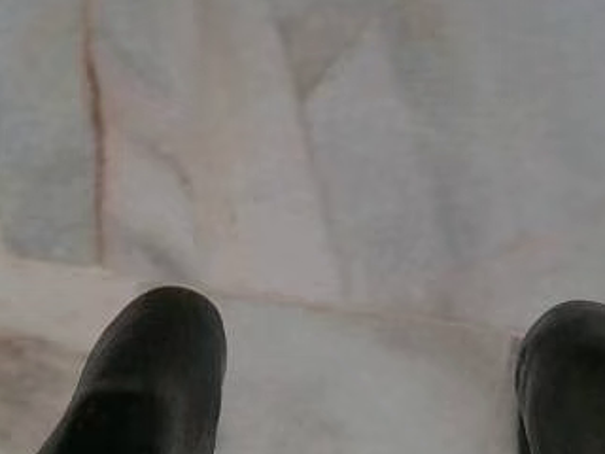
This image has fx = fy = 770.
**Could you tell me how far apart the point at (343, 69) and the point at (269, 284) really are?**
0.198 m.

**what is distance of the point at (428, 453) to the camera**
0.639 m.

**Give me the depth of the point at (337, 199).**
0.674 m.

**What is the depth value of the point at (197, 91)?**
0.708 m.

**I want to know how far the point at (600, 180) is from the camera.**
0.631 m.

